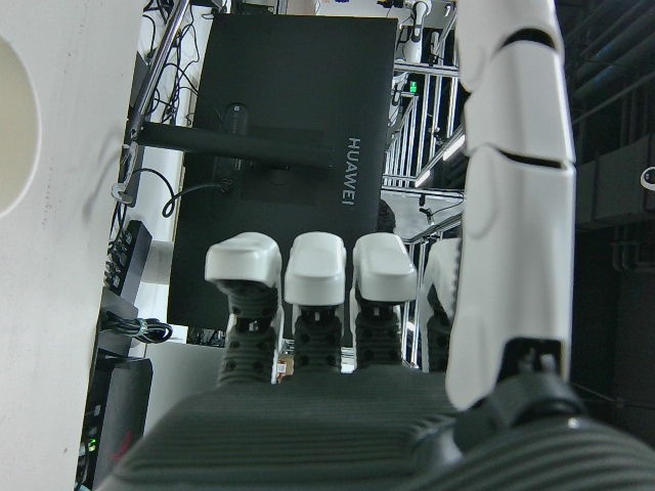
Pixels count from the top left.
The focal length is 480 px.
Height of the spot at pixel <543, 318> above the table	30 centimeters
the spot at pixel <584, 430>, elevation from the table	31 centimeters
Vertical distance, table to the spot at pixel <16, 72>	12 centimeters
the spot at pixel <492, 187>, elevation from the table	29 centimeters
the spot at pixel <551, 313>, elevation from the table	30 centimeters
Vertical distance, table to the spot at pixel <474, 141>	29 centimeters
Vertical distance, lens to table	27 centimeters
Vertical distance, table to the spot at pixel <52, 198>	0 centimeters
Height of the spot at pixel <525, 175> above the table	30 centimeters
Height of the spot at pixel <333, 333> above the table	27 centimeters
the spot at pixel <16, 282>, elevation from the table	0 centimeters
